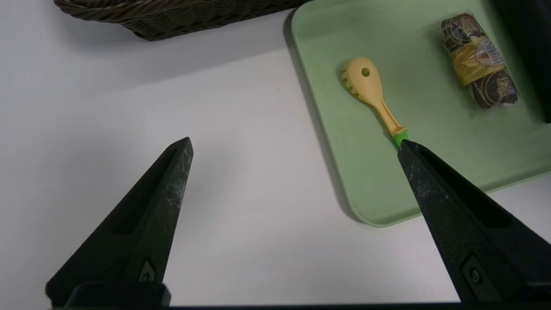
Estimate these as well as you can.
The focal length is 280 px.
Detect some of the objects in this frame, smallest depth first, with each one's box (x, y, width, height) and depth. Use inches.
- brown wrapped snack roll: [441, 14, 77, 95], 11.9 in
- green tray: [292, 0, 259, 226], 12.3 in

